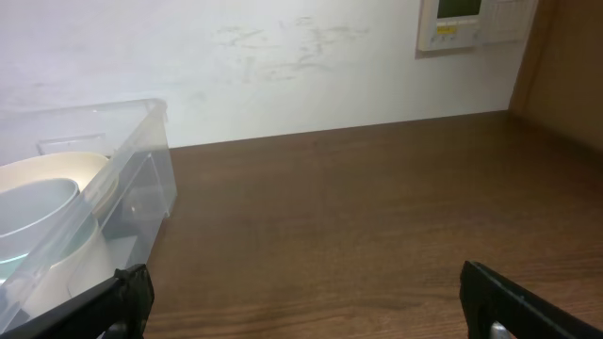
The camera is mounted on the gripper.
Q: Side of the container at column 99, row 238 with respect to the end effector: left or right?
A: left
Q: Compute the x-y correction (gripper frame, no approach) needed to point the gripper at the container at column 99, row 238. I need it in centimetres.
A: left: 14.8 centimetres; down: 7.0 centimetres
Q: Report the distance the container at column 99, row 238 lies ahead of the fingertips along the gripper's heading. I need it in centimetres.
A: about 11.0 centimetres
